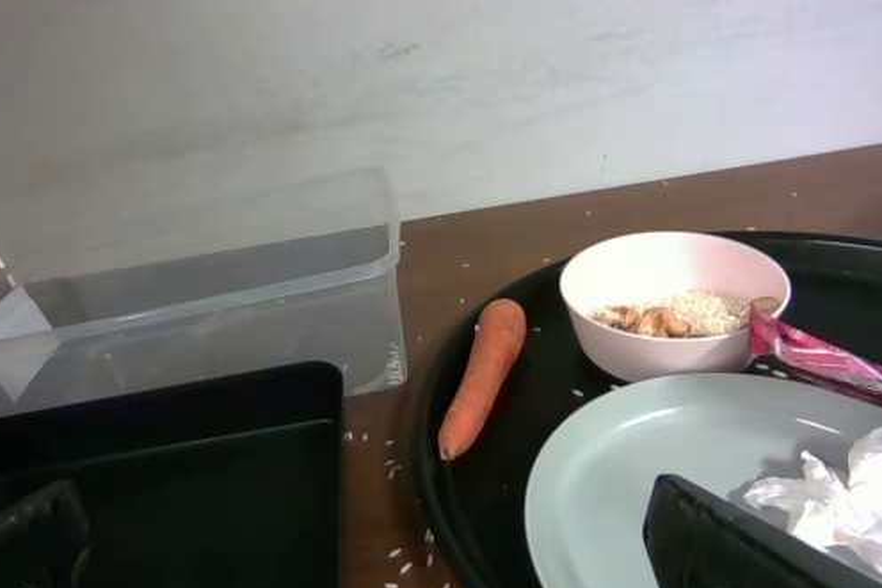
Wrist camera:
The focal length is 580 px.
Is the white napkin @ 873,516 inside 47 cm of the manipulator's finger tips?
a. Yes
b. No
a. Yes
distance from fingertips to the pink bowl @ 641,267?
a. 34.1 cm
b. 67.9 cm
c. 135.4 cm
d. 269.9 cm
a. 34.1 cm
Please estimate how far the round black tray @ 845,270 lies ahead of the gripper tips along its pointing axis.
a. 44.7 cm
b. 28.2 cm
b. 28.2 cm
Which way should the end effector shift to line up with the red wrapper @ 818,363, left or right?
a. right
b. left
a. right
From this vantage point, how far off is the red wrapper @ 818,363?
a. 27.1 cm
b. 13.2 cm
a. 27.1 cm
Do we move right or left to line up with the round black tray @ 845,270?
a. right
b. left
a. right
